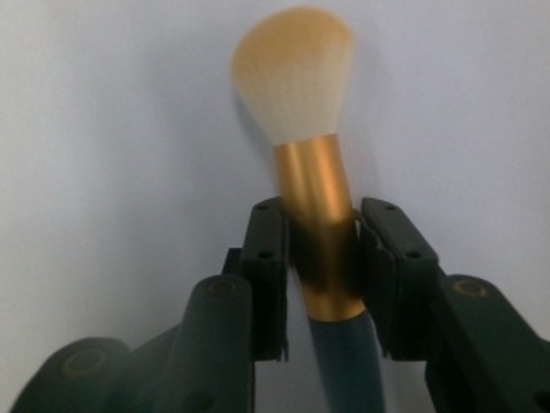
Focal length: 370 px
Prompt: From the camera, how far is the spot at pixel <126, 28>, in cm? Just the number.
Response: 10.5

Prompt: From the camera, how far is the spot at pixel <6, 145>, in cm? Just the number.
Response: 11.1

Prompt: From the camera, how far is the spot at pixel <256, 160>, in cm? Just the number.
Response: 10.7

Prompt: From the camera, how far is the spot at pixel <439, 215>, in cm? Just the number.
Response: 10.7

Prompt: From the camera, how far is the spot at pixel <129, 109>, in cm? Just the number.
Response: 10.7

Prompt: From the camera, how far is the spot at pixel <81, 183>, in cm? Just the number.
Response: 11.1

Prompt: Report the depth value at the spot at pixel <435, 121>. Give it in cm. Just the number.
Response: 10.4

